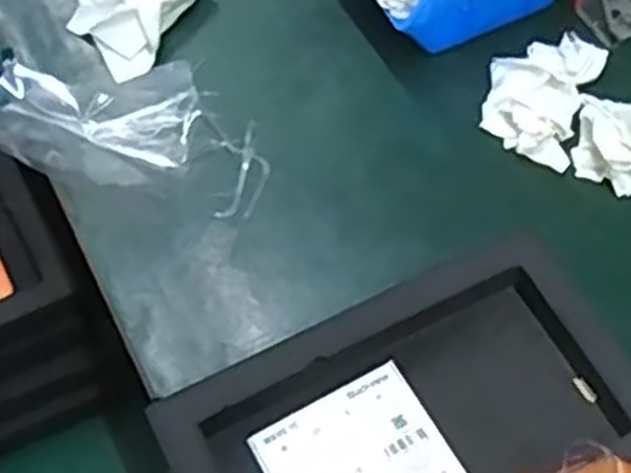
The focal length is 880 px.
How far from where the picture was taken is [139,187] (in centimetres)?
52.6

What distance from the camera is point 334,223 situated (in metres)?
0.502

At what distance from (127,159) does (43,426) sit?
0.796 ft

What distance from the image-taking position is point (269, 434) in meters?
0.425

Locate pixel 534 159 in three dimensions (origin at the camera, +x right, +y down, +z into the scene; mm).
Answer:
(130, -45, 515)

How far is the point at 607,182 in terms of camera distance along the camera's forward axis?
0.508 meters

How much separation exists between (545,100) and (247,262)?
20.4cm

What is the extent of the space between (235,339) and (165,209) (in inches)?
3.92

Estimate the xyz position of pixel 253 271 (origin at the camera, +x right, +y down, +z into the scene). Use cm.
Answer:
(-3.3, 2.0, 48.7)

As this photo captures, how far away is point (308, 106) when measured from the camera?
1.812 ft

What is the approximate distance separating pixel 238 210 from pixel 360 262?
0.078 metres

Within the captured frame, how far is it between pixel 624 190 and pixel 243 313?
0.753 feet

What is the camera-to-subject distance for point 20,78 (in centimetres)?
55.3

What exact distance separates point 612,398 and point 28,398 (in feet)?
1.386

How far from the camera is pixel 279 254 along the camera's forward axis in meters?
0.492

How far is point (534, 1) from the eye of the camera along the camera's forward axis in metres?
0.566

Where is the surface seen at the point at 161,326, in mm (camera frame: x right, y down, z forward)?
(-80, 48, 469)

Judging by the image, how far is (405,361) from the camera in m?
0.441
